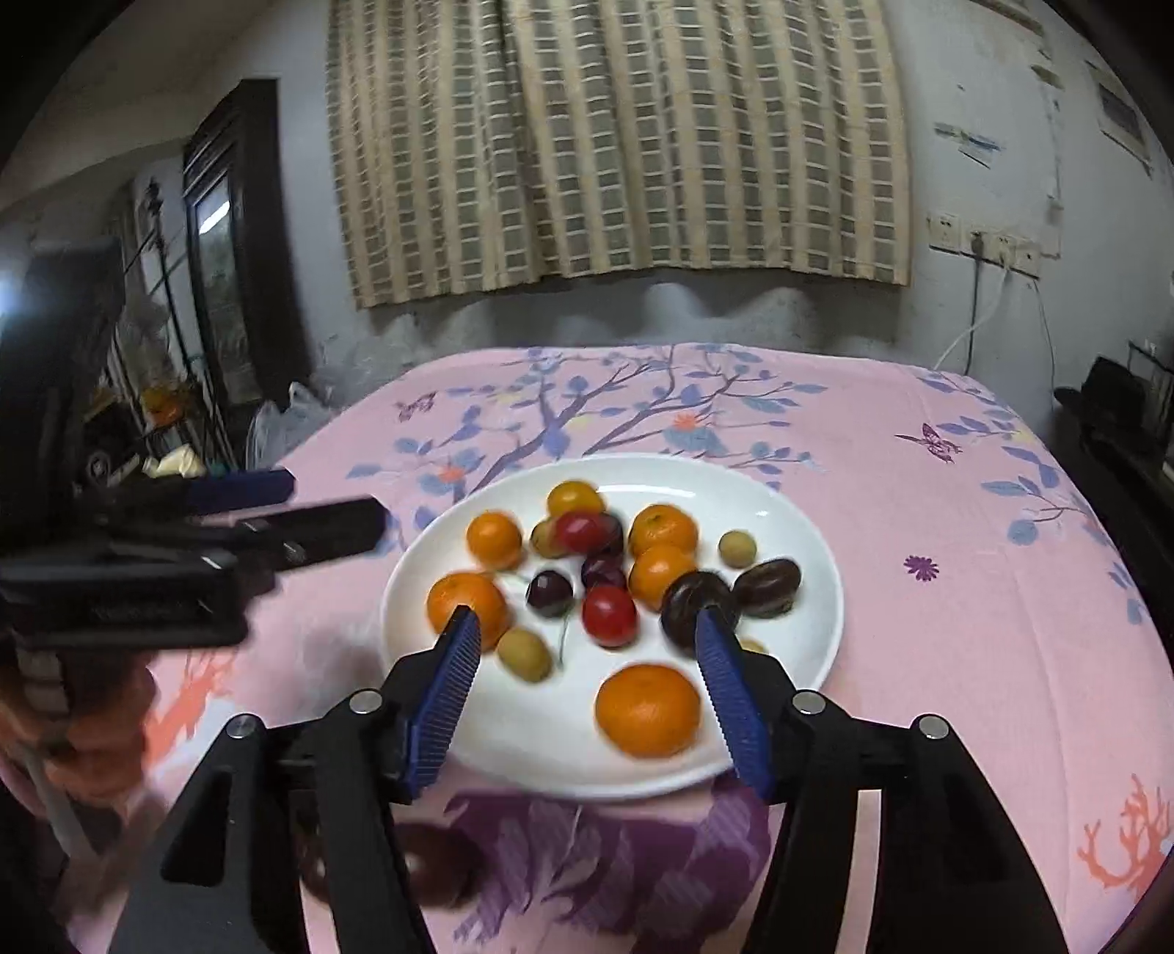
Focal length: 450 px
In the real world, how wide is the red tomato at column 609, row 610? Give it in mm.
About 28 mm.

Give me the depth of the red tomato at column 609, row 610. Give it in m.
About 0.221 m.

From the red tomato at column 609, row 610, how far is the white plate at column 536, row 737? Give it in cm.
About 7.3 cm.

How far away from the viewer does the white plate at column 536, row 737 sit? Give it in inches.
About 7.5 in.

